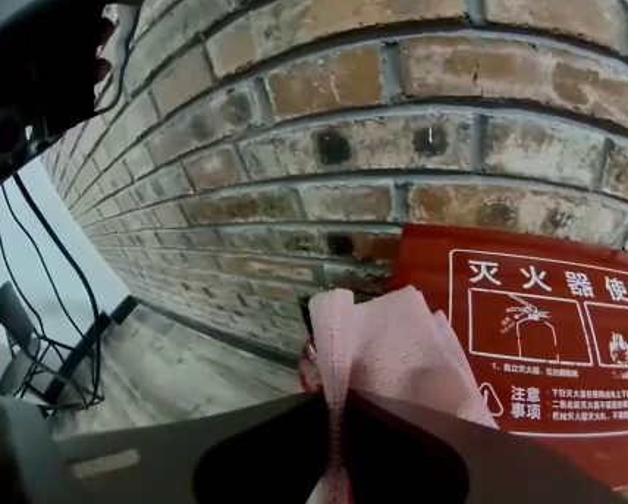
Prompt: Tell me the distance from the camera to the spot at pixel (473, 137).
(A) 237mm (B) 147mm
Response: (B)

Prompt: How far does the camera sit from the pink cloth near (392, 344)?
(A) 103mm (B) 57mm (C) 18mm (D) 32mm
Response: (A)

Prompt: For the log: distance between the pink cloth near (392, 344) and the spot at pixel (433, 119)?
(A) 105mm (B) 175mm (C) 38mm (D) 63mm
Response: (B)

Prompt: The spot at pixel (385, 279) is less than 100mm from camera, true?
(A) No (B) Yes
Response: (A)

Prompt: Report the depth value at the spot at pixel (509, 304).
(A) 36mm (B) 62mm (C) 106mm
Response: (C)

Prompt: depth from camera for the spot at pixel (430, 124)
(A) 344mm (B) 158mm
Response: (B)

